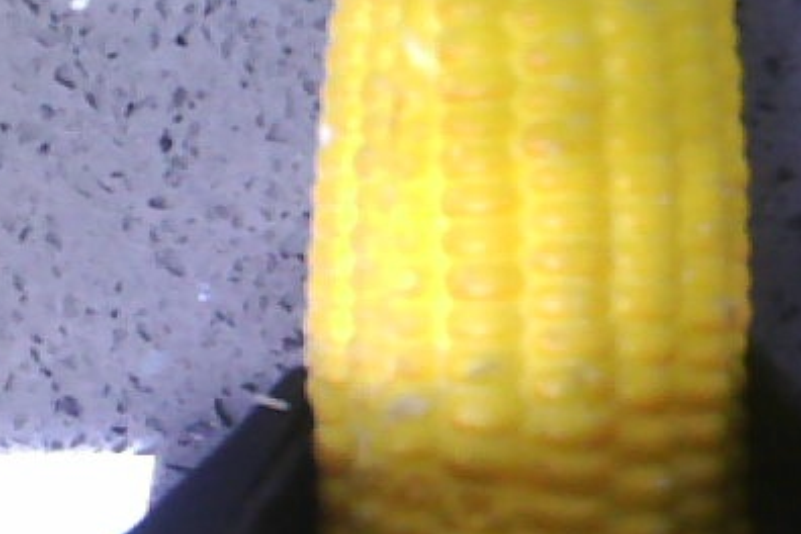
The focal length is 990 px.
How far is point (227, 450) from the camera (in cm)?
9.3
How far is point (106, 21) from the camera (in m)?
0.140
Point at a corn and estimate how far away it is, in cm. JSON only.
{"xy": [528, 310], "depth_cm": 9.0}
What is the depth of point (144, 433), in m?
0.137
